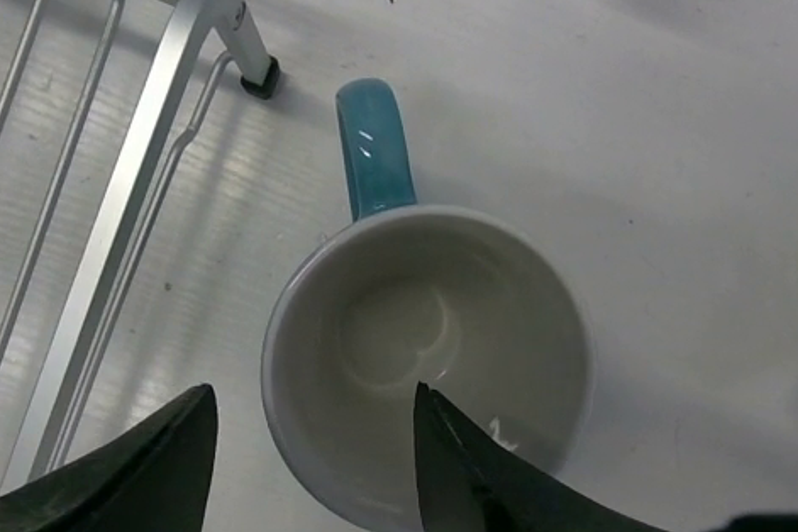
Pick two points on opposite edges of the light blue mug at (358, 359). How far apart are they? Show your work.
Actual span ≈ 7.5 cm
Edge pixels: (273, 437), (504, 227)
Span in pixels = √((504 - 273)² + (437 - 227)²) = 312 px
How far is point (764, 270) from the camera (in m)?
0.260
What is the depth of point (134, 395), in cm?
26.6
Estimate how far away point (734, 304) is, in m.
0.261
